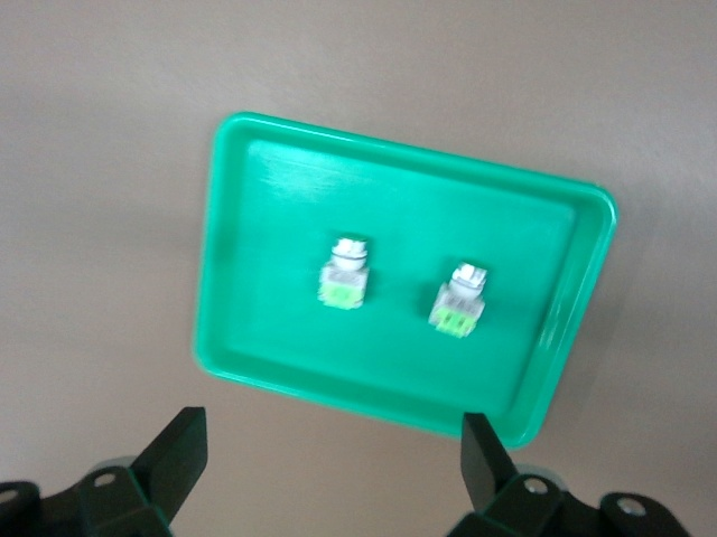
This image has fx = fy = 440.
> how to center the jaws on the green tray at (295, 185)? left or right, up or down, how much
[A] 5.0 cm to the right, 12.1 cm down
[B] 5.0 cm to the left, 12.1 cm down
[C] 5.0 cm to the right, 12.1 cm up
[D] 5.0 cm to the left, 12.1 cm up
D
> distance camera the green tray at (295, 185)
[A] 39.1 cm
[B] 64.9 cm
A
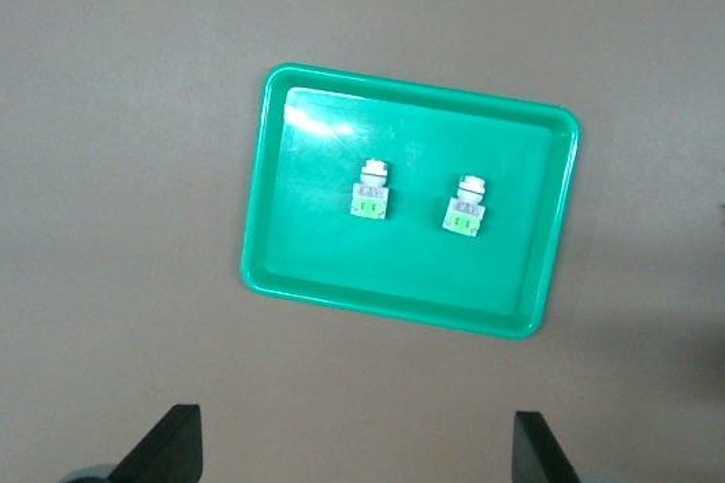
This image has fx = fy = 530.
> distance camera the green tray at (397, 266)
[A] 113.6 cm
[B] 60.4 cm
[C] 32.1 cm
B
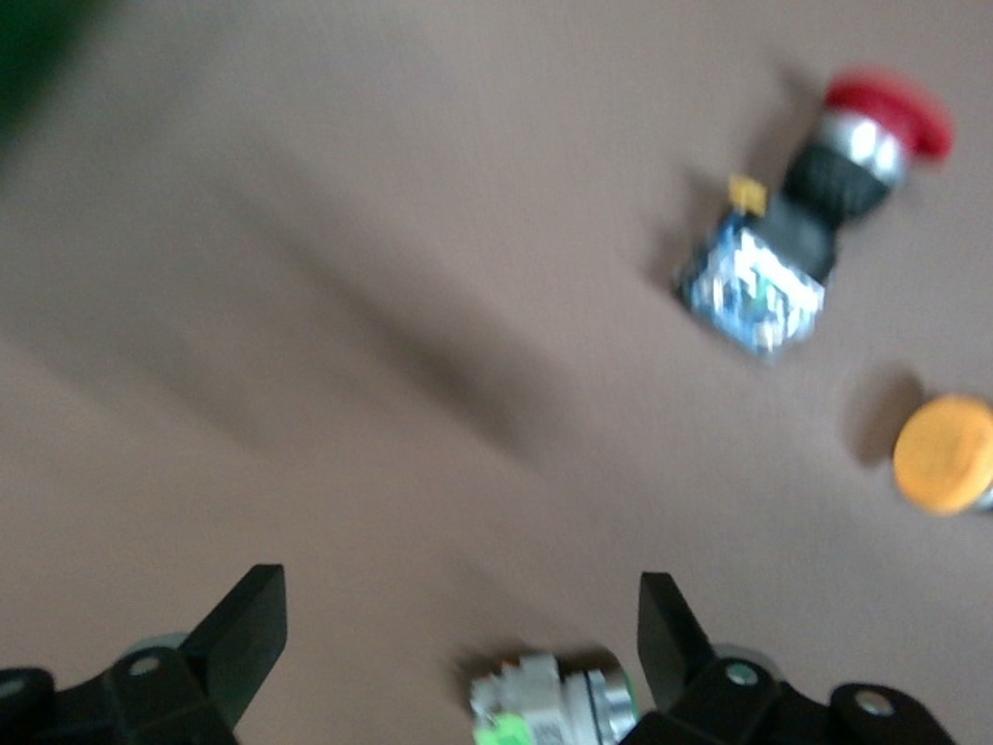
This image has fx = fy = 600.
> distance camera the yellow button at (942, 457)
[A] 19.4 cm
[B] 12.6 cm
A
